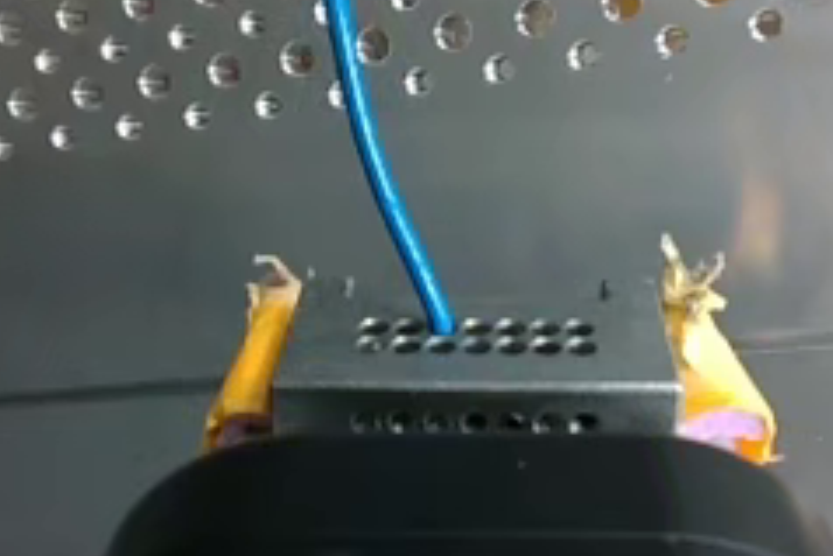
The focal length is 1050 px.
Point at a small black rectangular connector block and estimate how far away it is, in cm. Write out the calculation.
Pixel: (544, 365)
Endpoints: (285, 358), (670, 358)
Apparent size = 670 - 285 = 385 px
True size ≈ 4.1 cm
Depth = focal length · true size / apparent size = 1050 · 4.1 / 385 = 11.2 cm
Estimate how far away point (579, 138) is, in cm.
26.5
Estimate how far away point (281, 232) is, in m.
0.275
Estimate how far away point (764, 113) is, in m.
0.252
